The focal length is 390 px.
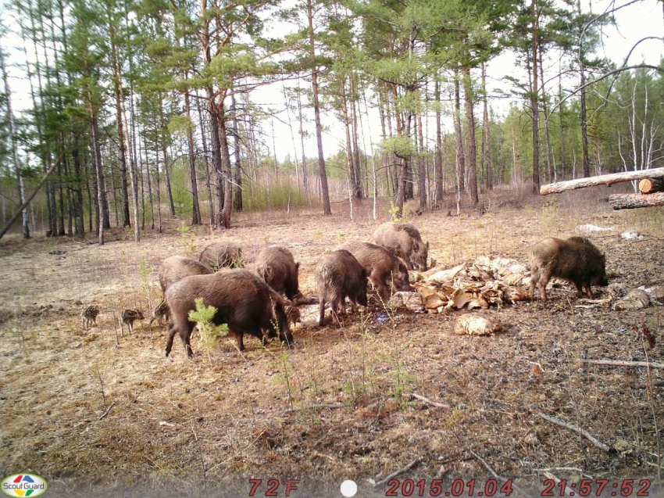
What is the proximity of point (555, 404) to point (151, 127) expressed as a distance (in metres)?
20.5

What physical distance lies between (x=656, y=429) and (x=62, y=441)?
385cm

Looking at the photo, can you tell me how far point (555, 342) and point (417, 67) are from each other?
10243 millimetres

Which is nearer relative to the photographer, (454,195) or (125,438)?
(125,438)

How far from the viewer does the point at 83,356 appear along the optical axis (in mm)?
4363

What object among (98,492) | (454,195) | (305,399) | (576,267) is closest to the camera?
(98,492)

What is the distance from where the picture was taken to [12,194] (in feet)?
15.3

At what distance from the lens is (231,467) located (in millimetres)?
2389

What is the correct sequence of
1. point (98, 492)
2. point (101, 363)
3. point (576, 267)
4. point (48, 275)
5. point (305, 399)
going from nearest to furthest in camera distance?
point (98, 492), point (305, 399), point (101, 363), point (576, 267), point (48, 275)

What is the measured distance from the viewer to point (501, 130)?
117ft

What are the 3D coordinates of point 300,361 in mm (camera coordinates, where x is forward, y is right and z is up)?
(4016, -329, -1171)

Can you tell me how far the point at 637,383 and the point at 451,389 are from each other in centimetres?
141

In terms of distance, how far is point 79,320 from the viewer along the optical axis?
18.2ft

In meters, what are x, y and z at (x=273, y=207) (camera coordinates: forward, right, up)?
(17.97, -2.75, 1.93)

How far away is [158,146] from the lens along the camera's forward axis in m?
18.9

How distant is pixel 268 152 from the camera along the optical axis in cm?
1719

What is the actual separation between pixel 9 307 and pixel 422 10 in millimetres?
12615

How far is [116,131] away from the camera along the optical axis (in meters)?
16.9

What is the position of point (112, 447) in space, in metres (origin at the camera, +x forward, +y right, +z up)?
(2.68, -1.53, -1.38)

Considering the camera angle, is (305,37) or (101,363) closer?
(101,363)

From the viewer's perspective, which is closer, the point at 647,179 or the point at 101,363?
the point at 647,179

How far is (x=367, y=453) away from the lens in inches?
96.3

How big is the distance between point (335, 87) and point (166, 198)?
15662mm
